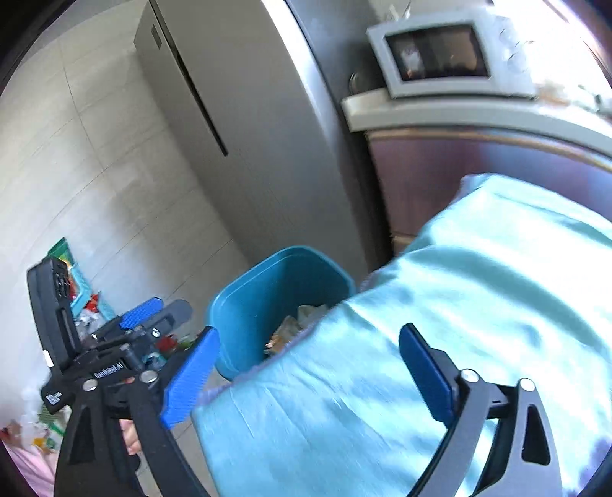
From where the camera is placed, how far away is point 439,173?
0.460m

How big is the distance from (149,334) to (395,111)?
58.3 centimetres

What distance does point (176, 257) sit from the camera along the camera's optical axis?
118.6 cm

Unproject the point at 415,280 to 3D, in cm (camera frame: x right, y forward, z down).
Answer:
(9.2, 18.4, 1.3)

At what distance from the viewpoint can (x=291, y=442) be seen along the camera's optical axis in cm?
12.4

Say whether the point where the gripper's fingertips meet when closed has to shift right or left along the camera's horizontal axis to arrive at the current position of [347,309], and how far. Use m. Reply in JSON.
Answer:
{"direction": "right", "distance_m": 0.032}

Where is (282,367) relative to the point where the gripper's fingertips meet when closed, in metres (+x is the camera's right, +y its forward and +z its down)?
(-0.021, 0.044, 0.045)

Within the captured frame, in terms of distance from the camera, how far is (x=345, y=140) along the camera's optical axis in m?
0.540

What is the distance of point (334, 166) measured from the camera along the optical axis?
0.553 metres

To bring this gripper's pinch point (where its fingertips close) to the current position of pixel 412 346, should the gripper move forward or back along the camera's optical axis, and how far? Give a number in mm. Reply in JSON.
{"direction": "back", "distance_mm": 36}

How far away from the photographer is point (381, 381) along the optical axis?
0.449 ft

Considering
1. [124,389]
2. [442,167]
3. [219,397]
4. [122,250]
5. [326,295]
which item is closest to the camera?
[124,389]

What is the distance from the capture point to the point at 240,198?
1.016 metres

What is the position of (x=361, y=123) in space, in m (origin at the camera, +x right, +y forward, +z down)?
(0.134, 0.502, -0.354)

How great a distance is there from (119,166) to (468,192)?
137.9cm

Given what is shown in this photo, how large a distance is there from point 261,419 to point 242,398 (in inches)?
1.07

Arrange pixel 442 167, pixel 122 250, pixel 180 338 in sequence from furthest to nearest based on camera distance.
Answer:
pixel 180 338
pixel 122 250
pixel 442 167

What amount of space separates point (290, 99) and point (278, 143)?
162mm

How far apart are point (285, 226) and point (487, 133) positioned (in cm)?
76.7

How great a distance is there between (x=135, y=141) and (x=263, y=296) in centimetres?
116.8

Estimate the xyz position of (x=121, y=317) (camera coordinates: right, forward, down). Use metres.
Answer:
(-0.210, 0.197, 0.059)

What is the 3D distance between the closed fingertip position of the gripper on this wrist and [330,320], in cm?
6.7

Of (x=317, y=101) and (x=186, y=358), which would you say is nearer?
(x=186, y=358)

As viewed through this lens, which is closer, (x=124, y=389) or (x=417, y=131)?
(x=124, y=389)

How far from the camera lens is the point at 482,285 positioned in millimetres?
152

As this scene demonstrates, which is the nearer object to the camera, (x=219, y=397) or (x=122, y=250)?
(x=219, y=397)

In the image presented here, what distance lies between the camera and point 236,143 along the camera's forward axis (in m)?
0.742
